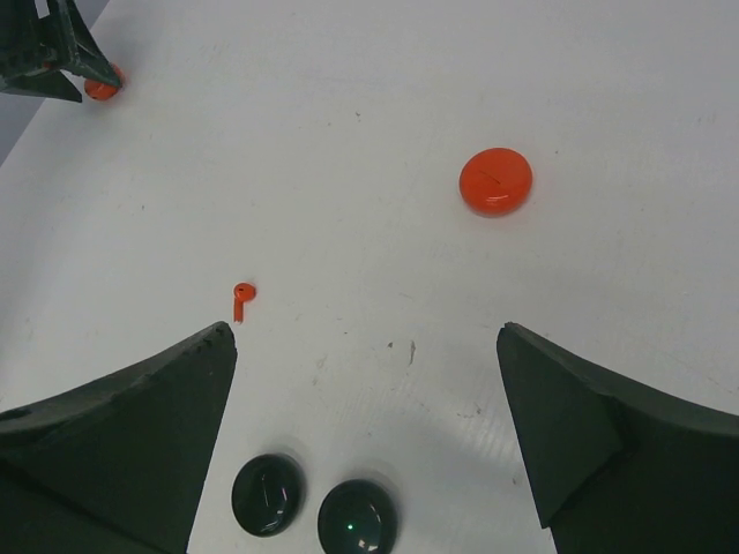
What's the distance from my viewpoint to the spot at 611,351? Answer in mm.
Roughly 261 millimetres from the viewpoint.
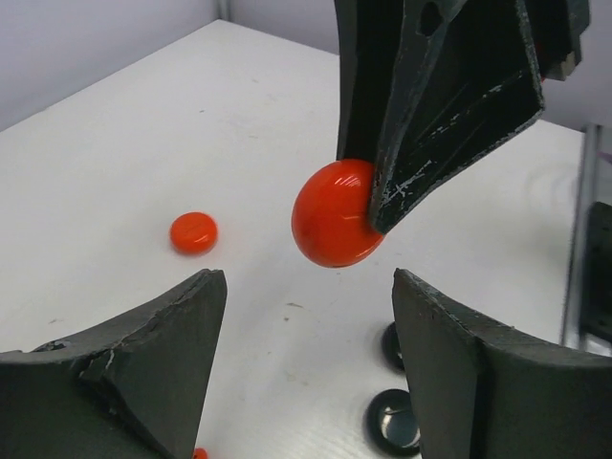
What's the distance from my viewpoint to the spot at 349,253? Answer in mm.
Roughly 159 millimetres from the viewpoint.
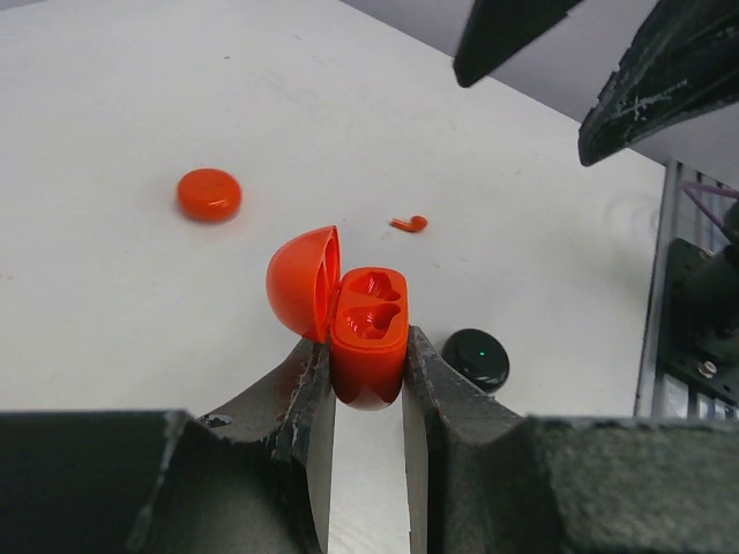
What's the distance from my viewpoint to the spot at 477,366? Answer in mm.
Roughly 305 millimetres from the viewpoint.
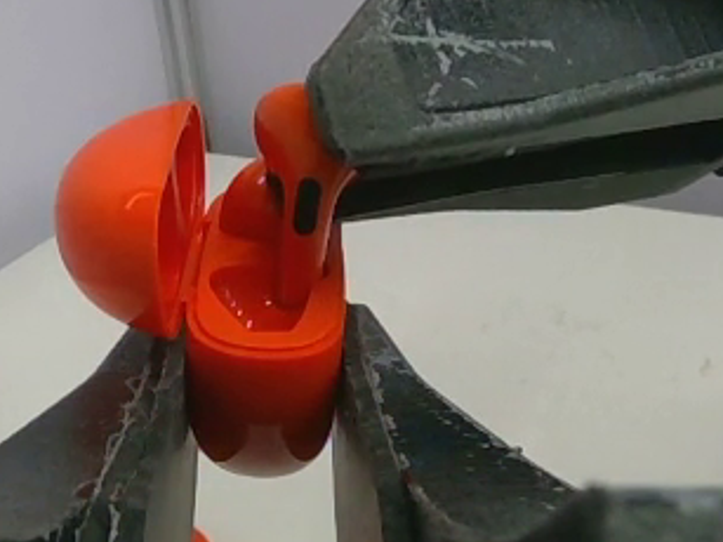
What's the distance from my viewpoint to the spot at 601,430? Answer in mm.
Roughly 529 millimetres from the viewpoint.
